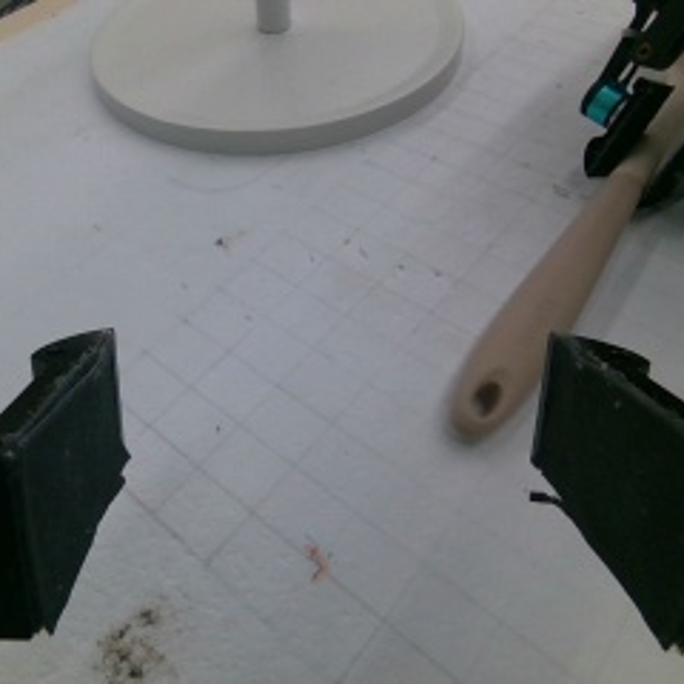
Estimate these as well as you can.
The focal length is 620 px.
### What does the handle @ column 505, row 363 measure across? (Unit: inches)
0.8

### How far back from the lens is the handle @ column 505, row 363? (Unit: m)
0.202

